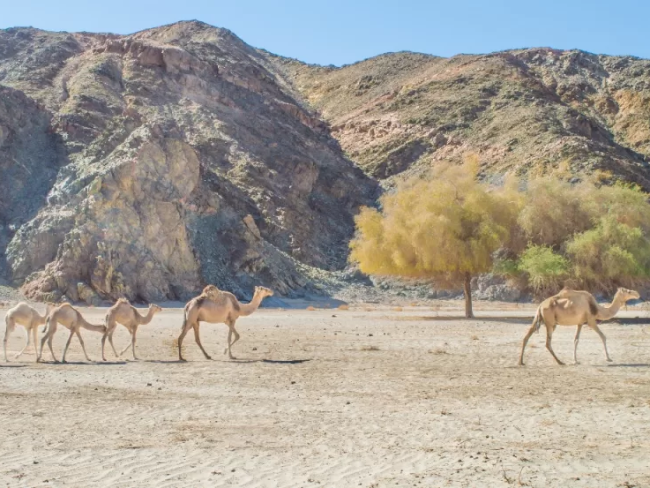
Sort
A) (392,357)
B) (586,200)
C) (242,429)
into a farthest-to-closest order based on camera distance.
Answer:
1. (586,200)
2. (392,357)
3. (242,429)

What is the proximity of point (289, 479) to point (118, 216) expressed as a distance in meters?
41.6

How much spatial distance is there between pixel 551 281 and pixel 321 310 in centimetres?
1428

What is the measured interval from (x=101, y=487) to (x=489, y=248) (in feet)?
100

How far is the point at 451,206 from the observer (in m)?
36.5

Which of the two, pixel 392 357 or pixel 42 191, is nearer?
pixel 392 357

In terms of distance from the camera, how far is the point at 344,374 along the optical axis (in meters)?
15.2

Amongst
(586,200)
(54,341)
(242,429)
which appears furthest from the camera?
(586,200)

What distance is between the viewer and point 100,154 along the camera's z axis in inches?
2183

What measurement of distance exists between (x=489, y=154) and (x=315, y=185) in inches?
690

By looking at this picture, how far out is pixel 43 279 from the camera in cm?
4430

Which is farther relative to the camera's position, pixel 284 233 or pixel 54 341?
pixel 284 233

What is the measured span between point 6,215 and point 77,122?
1259 cm

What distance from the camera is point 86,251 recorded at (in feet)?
149

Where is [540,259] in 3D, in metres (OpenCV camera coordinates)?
(9.13, 0.64, 34.75)

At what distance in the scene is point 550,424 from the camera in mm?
10103

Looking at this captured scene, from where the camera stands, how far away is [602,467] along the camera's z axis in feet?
26.3

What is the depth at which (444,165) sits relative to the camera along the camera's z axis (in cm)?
3996

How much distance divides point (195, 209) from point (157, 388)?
43618 millimetres

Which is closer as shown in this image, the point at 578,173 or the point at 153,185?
the point at 153,185

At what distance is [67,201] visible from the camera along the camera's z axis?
1930 inches

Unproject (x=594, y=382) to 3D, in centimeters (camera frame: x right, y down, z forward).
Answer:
(457, 235, 1389)

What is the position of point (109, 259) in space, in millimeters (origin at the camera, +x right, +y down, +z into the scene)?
(-12121, 845, 45289)
